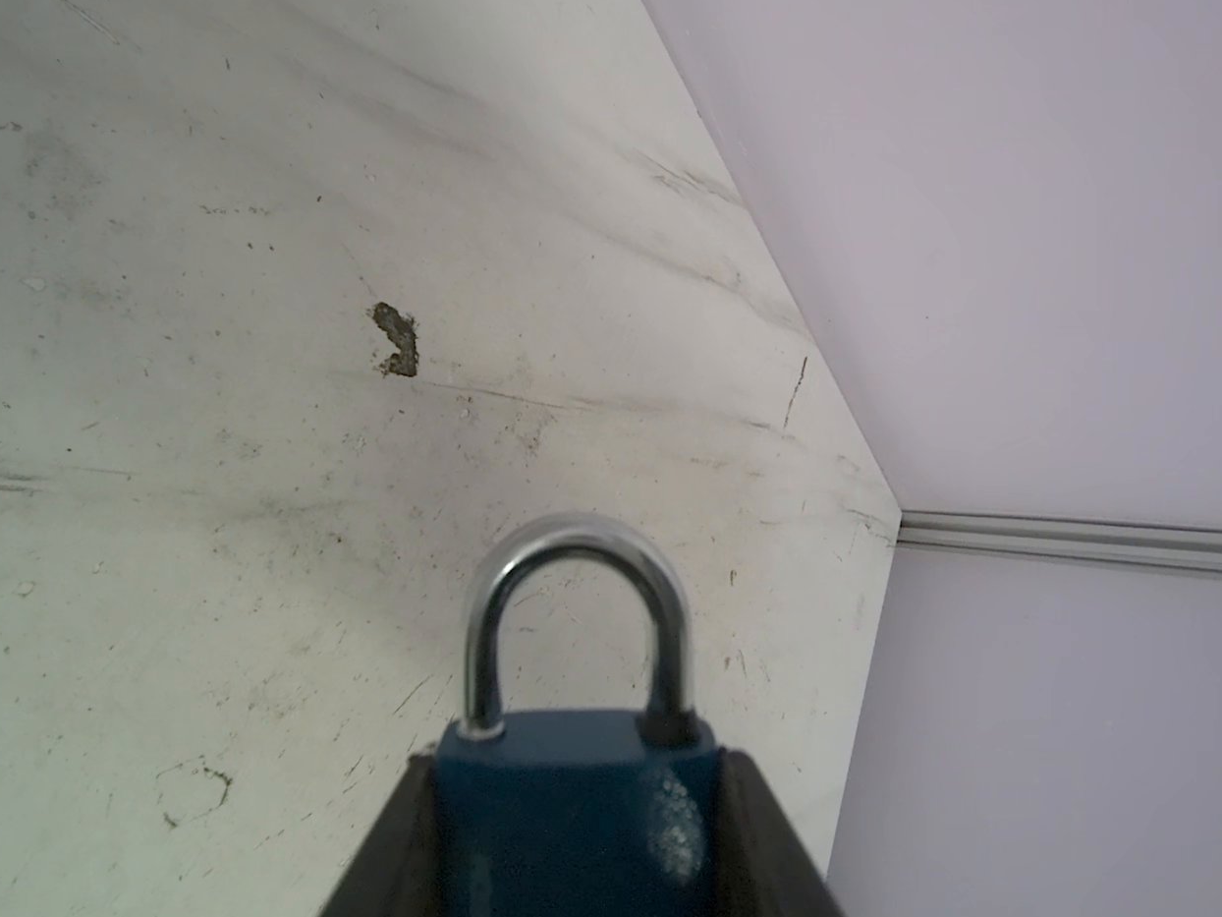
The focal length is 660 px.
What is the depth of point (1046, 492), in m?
0.652
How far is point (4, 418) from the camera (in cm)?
19.2
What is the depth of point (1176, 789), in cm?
53.5
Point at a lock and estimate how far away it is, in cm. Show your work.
Location: (576, 799)
Endpoints: (435, 766), (717, 766)
Size in pixels = 717 - 435 = 282 px
Physical size ≈ 3.6 cm
Depth = focal length · physical size / size in pixels = 660 · 3.6 / 282 = 8.4 cm
